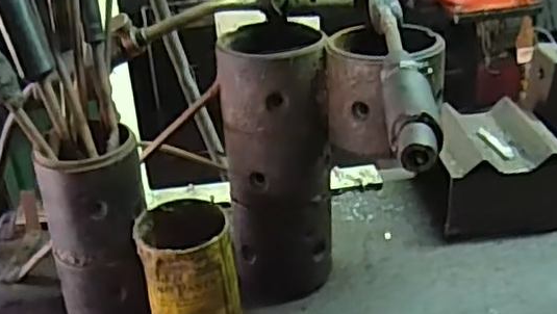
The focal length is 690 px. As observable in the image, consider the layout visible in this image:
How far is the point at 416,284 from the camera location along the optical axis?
24.86 inches

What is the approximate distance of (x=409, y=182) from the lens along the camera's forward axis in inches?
30.61

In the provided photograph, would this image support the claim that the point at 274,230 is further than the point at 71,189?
Yes

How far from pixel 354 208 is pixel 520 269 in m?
0.176

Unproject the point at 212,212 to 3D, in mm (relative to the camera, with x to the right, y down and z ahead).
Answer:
(-53, 45, 552)

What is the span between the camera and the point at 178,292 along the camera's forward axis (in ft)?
1.724

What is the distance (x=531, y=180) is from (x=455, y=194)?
0.072m

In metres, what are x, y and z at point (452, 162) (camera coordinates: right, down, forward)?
(0.165, 0.005, 0.666)

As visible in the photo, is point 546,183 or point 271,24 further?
point 546,183

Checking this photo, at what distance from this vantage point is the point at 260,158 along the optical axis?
0.558 m

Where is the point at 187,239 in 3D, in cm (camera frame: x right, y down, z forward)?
(-7.5, 6.9, 56.9)

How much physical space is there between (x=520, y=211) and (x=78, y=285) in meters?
0.419

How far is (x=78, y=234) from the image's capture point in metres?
0.533

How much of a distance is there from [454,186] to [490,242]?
73 millimetres

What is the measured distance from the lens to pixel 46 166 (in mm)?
512

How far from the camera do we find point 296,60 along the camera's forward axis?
0.523 meters

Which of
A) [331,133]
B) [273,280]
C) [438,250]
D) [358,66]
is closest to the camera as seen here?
[358,66]

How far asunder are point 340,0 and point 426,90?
0.634ft

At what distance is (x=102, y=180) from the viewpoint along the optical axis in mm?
515

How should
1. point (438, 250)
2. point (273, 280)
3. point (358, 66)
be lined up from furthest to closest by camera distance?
point (438, 250) → point (273, 280) → point (358, 66)

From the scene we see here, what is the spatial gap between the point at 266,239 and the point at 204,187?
0.633 ft

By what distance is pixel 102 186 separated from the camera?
1.696 ft

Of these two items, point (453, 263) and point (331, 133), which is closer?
point (331, 133)
